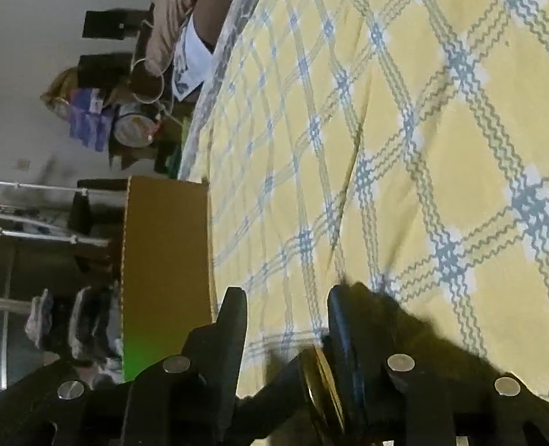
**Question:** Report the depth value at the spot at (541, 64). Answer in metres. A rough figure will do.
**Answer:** Around 0.06 metres.

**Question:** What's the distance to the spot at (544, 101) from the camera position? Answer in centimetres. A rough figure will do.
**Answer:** Around 6 centimetres.

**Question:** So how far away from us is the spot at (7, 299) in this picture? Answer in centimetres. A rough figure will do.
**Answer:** Around 148 centimetres.

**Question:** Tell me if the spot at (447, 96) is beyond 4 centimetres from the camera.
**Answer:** Yes.

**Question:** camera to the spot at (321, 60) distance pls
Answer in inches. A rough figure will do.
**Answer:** Around 6 inches.

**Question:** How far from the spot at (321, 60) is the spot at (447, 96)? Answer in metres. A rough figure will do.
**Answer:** Around 0.09 metres.

